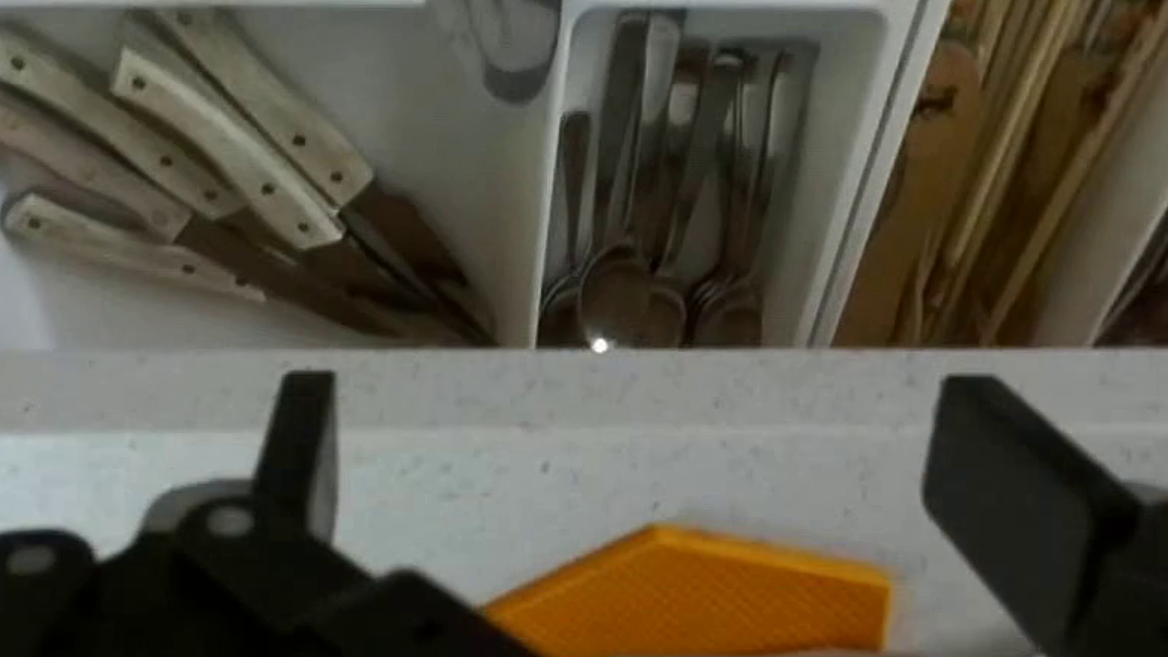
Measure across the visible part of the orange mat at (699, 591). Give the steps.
True size ≈ 14.7 cm
Edges: (491, 604), (889, 581)
Size in the image = √((889 − 491)² + (604 − 581)²) = 399 px
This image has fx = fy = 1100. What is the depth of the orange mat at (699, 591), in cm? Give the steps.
Depth = focal length × true size ÷ size in the image = 1100 × 14.7 ÷ 399 = 40.5 cm
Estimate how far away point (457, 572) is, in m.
0.40
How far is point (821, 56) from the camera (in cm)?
42.0
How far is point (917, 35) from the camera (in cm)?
38.2
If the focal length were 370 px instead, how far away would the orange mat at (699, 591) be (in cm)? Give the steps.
Depth = focal length × true size ÷ size in the image = 370 × 14.7 ÷ 399 = 13.6 cm
